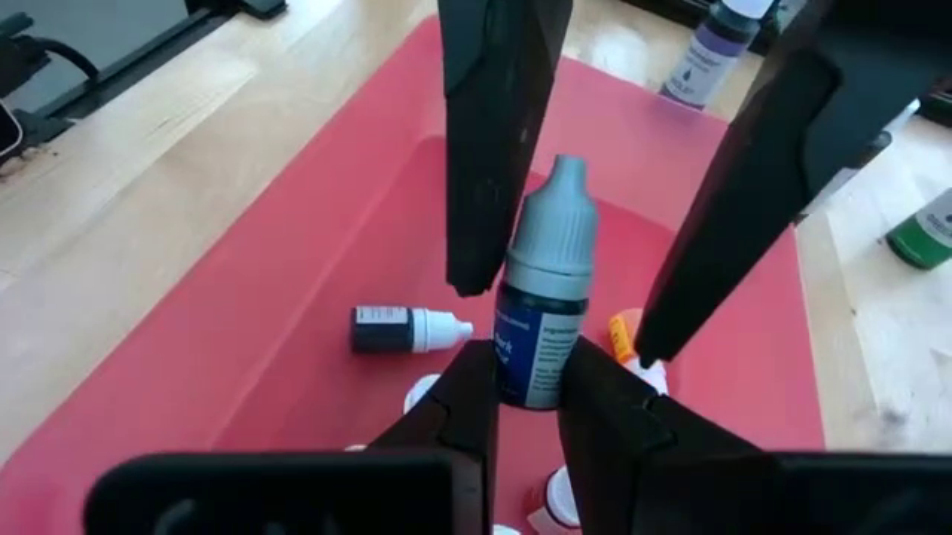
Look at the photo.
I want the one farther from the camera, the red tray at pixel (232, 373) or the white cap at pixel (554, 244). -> The red tray.
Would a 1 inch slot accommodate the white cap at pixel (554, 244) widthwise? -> Yes
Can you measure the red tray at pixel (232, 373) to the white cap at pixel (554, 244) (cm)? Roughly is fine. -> Around 14 centimeters, point to point.
